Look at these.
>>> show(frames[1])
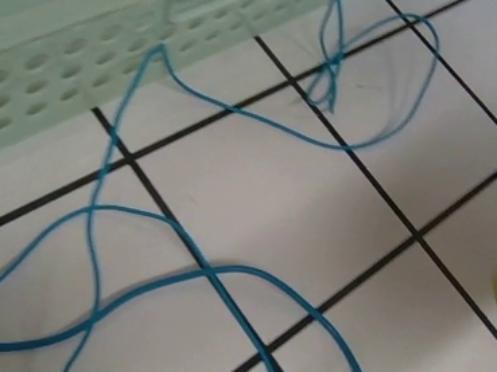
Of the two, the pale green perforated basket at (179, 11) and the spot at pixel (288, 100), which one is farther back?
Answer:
the spot at pixel (288, 100)
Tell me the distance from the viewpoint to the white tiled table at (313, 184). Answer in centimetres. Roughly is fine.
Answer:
26 centimeters
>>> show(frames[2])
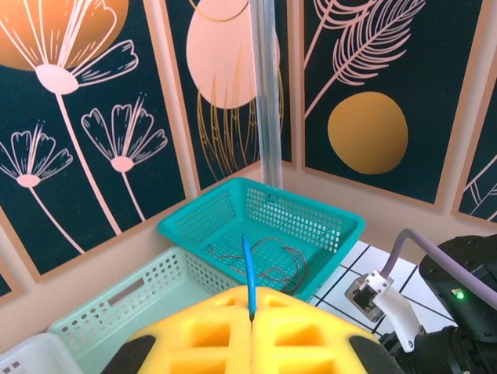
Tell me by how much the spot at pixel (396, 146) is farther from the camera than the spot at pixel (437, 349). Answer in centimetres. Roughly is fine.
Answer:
35 centimeters
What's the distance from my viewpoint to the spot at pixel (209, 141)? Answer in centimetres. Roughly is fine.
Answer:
71 centimeters
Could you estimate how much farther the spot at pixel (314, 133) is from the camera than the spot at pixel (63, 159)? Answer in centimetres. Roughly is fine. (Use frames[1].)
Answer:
5 centimeters
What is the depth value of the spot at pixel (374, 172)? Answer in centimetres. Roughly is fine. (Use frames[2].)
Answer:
67 centimeters
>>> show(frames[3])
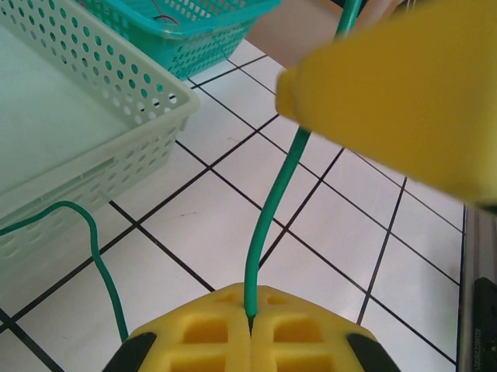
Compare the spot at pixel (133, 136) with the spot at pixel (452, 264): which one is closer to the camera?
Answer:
the spot at pixel (133, 136)
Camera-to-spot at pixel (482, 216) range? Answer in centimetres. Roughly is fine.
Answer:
46 centimeters
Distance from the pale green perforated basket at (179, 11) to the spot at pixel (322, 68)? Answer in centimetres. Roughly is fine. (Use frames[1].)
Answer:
11 centimeters
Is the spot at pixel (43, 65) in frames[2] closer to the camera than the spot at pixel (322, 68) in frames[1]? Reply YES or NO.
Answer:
NO
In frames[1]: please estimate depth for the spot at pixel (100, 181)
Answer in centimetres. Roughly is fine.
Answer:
22 centimeters
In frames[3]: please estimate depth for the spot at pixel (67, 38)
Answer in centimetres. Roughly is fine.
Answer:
29 centimeters
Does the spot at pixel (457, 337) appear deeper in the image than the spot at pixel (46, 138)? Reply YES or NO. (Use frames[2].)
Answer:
NO
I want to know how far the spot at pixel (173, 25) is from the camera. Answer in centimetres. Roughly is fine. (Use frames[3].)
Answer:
26 centimeters
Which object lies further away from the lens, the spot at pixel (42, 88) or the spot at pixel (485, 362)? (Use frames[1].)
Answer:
the spot at pixel (485, 362)
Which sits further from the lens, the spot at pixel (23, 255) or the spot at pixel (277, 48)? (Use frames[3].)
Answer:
the spot at pixel (277, 48)
